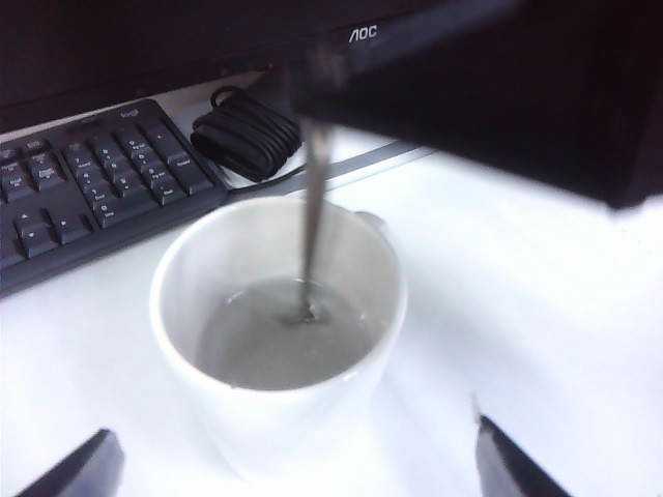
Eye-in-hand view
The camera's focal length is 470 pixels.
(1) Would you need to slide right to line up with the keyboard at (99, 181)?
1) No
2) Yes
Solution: 1
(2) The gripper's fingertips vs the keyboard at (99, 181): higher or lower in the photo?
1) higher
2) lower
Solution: 2
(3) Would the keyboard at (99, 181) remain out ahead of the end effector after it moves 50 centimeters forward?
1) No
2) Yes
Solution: 1
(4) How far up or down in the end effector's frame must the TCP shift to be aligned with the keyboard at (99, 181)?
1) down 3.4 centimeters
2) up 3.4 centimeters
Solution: 1
